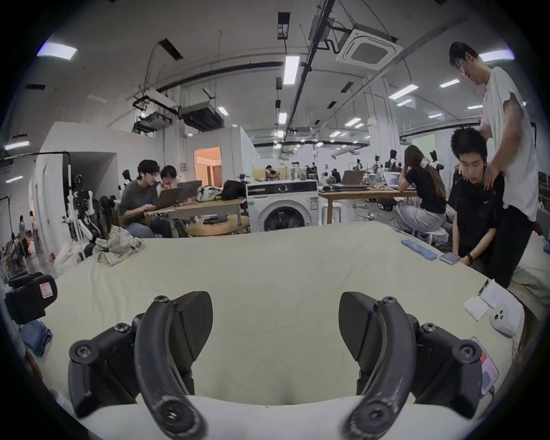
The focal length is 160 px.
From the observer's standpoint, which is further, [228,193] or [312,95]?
[312,95]

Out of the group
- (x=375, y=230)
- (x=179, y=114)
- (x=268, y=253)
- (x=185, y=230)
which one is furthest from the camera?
(x=179, y=114)

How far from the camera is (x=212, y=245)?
2.664 feet

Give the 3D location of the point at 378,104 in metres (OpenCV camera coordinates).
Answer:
(3.971, -4.407, 4.349)

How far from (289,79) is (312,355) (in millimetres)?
4636

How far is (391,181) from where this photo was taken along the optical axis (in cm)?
149.8

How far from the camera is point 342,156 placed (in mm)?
6780

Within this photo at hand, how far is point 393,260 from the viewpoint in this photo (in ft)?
1.63

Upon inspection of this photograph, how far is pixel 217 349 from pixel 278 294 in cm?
21.6

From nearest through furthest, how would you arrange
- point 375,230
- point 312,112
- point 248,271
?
point 248,271 < point 375,230 < point 312,112

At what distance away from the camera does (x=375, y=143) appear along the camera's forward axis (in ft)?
16.48

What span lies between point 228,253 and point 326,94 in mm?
8307

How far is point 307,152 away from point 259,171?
257.7 centimetres

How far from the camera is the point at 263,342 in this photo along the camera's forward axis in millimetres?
265

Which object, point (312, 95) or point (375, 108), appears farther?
point (312, 95)

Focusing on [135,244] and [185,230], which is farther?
[185,230]

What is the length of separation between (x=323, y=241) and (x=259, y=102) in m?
7.42

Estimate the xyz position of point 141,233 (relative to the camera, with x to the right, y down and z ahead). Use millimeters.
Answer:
(-1294, 123, 1228)

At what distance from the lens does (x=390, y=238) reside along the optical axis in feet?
2.27

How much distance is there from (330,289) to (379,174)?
1.67m

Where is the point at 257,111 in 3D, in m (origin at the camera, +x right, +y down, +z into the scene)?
(-0.757, -4.887, 6.216)

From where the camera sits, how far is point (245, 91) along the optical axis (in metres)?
5.50

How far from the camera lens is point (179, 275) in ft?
1.68
